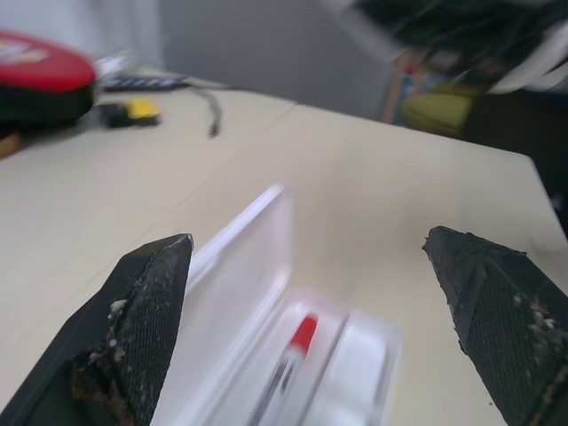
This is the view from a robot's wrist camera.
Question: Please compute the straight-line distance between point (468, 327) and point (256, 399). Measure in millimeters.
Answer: 163 mm.

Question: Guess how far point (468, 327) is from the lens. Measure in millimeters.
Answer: 82 mm.

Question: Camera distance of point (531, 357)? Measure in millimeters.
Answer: 62 mm.

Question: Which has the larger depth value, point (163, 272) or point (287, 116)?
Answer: Point (287, 116).

